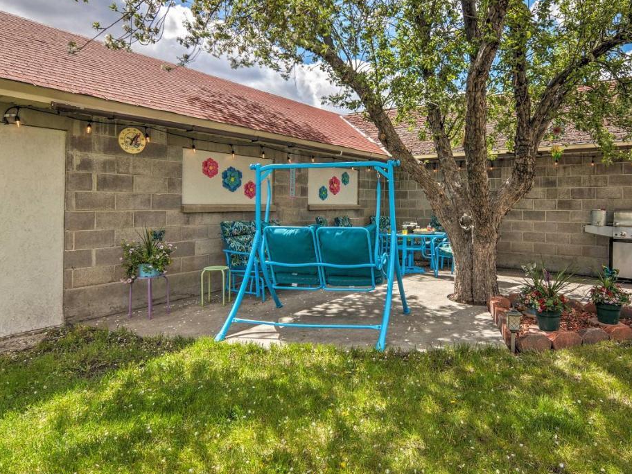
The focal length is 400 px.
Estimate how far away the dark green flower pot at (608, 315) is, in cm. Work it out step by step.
Opposite edges: (595, 308), (622, 308)
Actual size ≈ 30.9 cm
Apparent size = 622 - 595 = 27 px
Depth = focal length * actual size / apparent size = 400 * 30.9 / 27 = 457.8 cm
